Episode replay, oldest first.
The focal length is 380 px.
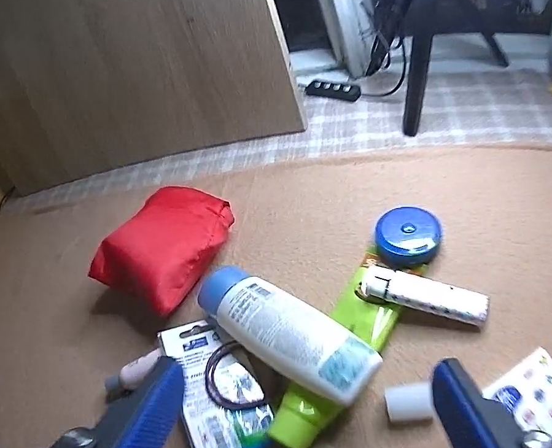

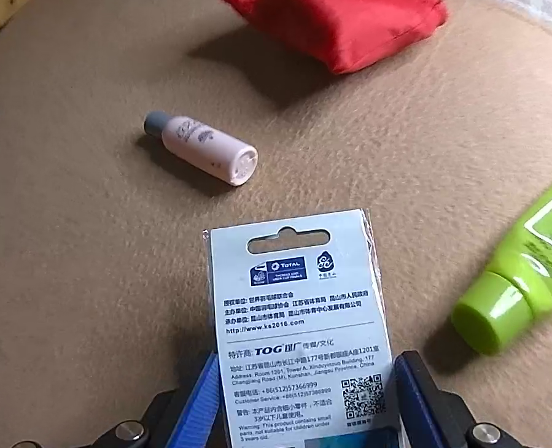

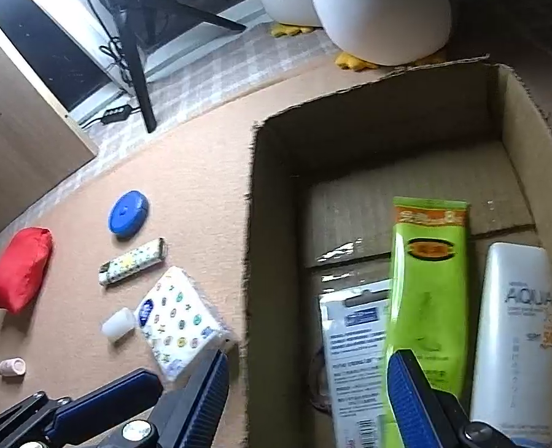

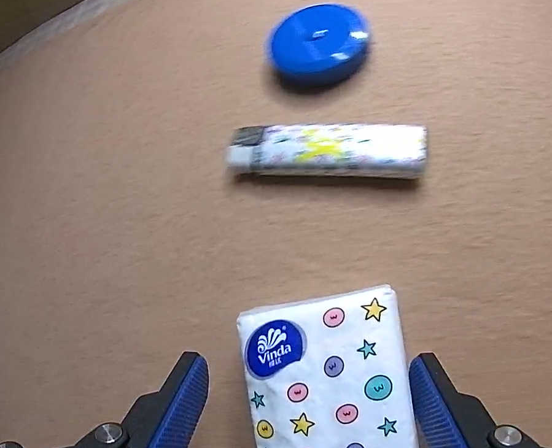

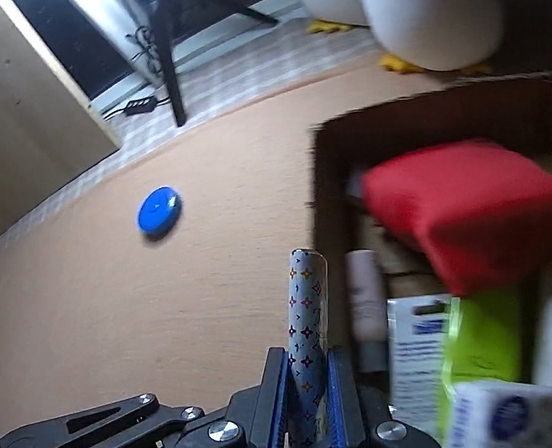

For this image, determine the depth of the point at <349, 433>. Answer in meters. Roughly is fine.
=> The camera is 0.07 m from the point at <349, 433>.
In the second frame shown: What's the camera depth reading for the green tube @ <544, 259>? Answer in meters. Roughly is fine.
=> Approximately 0.13 m.
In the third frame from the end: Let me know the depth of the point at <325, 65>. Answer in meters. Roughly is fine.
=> The depth is 0.36 m.
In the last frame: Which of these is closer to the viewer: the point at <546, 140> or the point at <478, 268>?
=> The point at <478, 268> is closer to the camera.
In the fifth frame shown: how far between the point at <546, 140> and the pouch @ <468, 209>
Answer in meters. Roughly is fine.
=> About 0.13 m apart.
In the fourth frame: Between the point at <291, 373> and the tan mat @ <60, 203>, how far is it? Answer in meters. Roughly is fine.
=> Somewhere around 0.20 m.
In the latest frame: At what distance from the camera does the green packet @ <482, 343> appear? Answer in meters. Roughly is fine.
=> The green packet @ <482, 343> sits about 0.17 m away.
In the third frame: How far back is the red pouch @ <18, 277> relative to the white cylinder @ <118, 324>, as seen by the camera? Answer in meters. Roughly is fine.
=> Estimated 0.09 m.
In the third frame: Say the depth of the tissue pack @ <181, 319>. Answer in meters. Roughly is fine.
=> It's roughly 0.25 m from the lens.
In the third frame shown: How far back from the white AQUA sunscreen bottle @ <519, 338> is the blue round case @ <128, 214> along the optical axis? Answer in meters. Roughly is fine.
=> I'd say 0.22 m.
